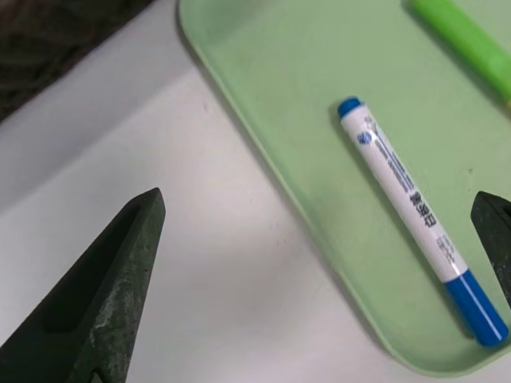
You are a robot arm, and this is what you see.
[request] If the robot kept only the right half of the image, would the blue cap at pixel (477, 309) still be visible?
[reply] yes
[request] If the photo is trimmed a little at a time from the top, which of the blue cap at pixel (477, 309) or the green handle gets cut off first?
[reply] the green handle
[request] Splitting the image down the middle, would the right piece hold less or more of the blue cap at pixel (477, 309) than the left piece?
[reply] more
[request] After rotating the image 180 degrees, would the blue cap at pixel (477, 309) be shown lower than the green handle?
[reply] no
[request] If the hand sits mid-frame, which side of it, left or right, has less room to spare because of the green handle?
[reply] right
